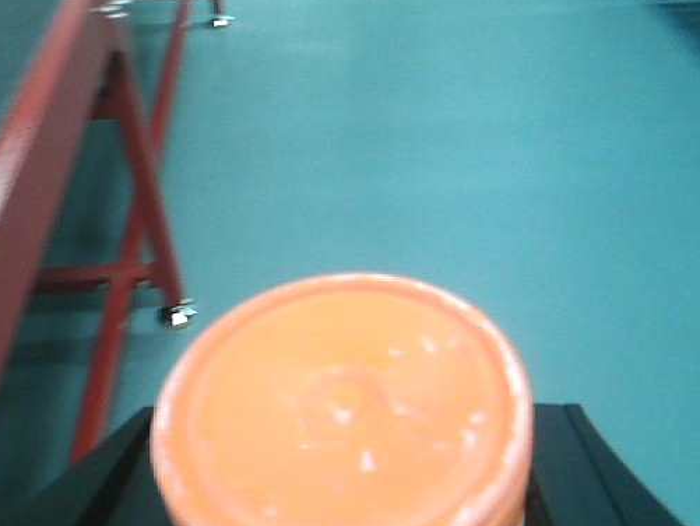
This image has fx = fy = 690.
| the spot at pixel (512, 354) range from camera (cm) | 10.4 |
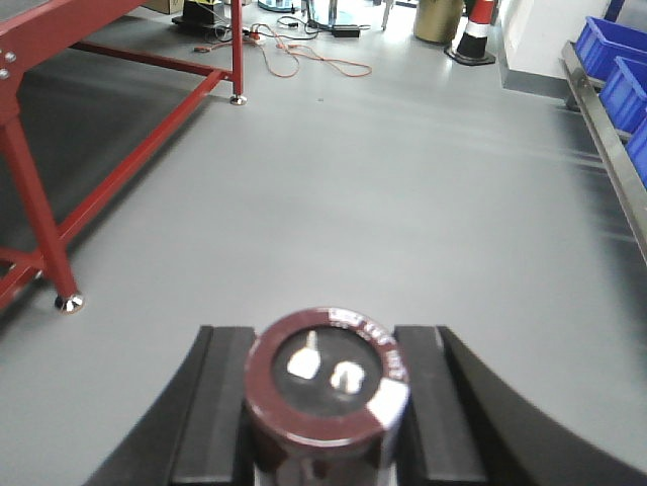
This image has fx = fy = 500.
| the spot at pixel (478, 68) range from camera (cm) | 299.6 |
